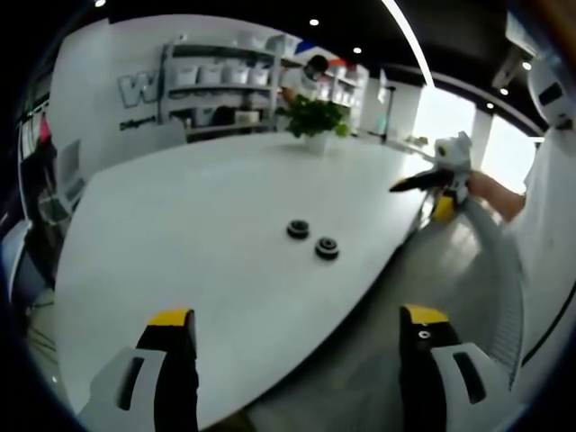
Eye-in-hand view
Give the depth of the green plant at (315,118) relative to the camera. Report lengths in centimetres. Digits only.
82.6
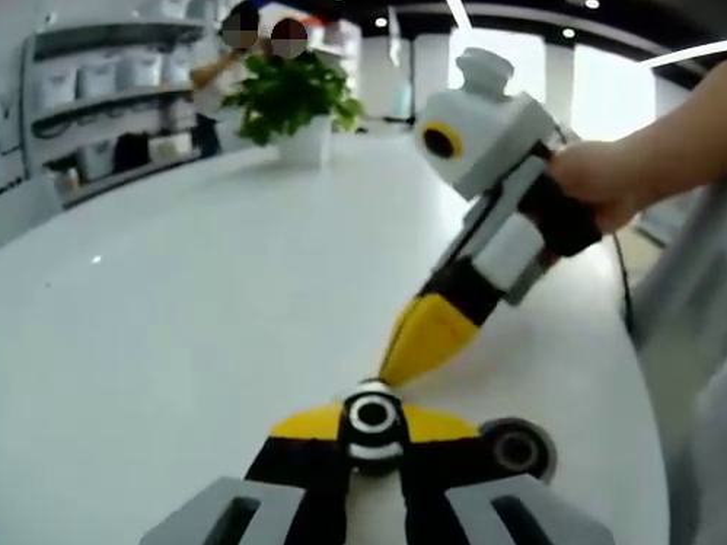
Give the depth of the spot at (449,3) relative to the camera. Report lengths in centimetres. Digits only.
282.8
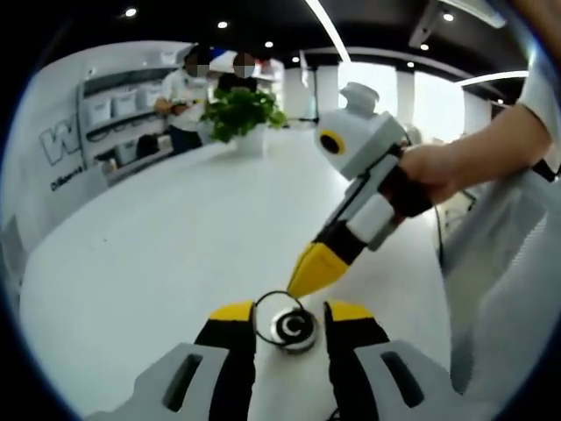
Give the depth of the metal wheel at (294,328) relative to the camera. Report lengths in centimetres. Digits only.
13.0
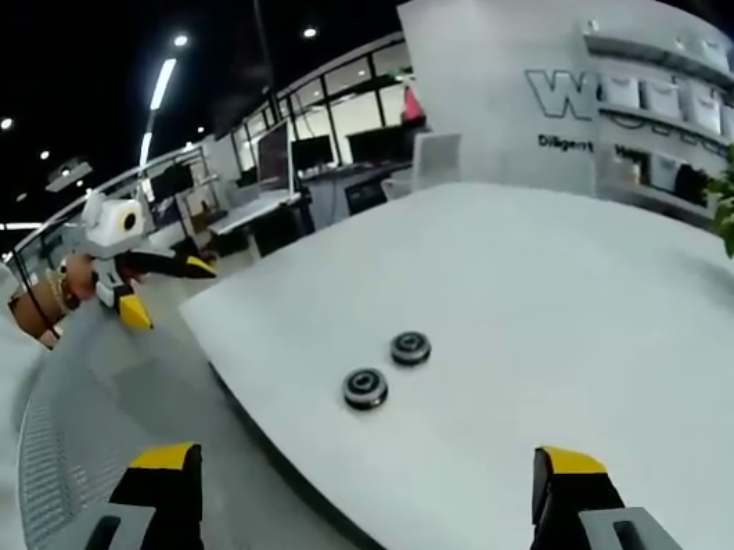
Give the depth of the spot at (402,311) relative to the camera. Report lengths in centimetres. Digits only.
39.3
